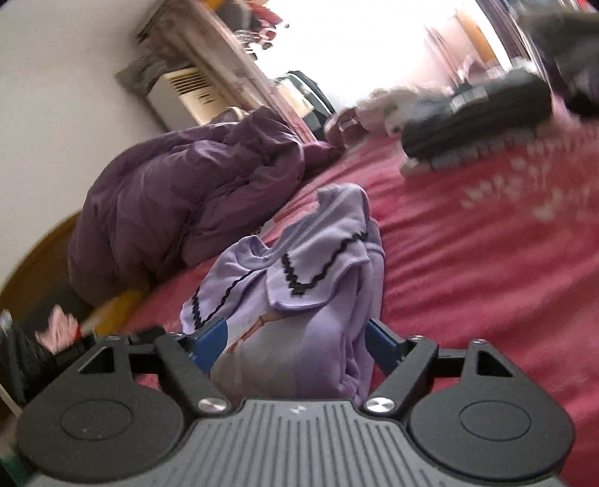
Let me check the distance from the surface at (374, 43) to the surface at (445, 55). Around 81.2 centimetres.
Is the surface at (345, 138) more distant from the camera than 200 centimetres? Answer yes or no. No.
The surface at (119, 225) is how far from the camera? Around 73.5 centimetres.
